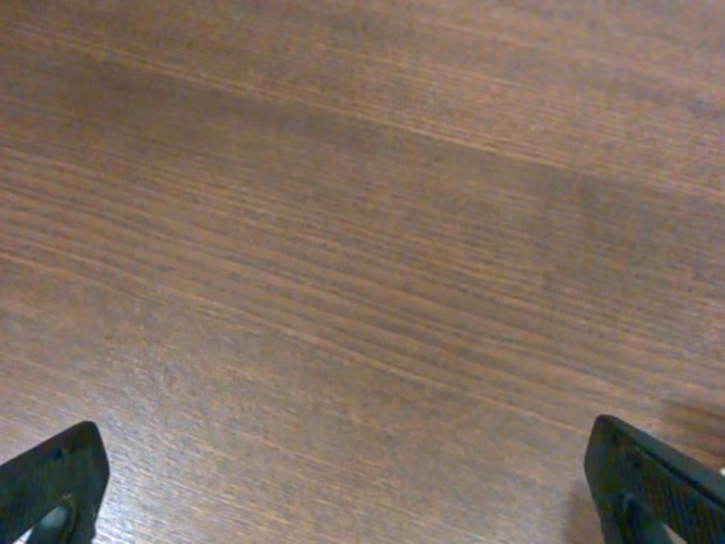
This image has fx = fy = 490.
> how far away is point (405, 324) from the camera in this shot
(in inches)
8.3 inches
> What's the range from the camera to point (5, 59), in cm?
24.4 centimeters
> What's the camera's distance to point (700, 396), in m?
0.198 meters
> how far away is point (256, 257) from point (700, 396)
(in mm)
193 millimeters
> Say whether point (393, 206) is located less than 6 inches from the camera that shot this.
no
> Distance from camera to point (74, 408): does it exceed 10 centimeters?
yes
